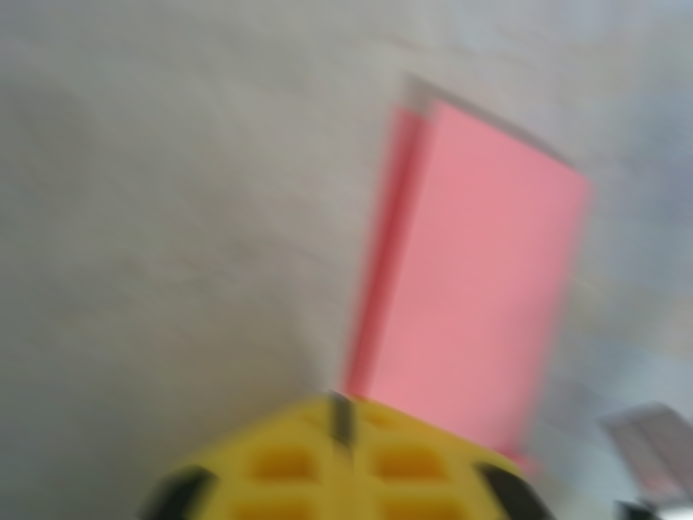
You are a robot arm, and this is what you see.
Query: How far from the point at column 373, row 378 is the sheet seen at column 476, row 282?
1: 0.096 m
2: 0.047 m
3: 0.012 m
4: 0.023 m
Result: 2
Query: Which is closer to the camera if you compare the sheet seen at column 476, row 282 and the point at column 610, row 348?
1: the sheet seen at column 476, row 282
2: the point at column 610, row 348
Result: 1
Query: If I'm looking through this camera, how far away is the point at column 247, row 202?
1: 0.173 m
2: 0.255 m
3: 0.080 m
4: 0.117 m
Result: 3
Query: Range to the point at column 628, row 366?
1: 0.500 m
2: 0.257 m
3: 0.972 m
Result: 2
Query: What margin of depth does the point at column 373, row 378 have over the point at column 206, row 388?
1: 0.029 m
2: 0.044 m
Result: 1
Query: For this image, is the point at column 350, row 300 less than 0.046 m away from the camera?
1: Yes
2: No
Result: 2
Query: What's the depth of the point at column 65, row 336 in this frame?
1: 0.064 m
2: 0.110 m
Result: 1
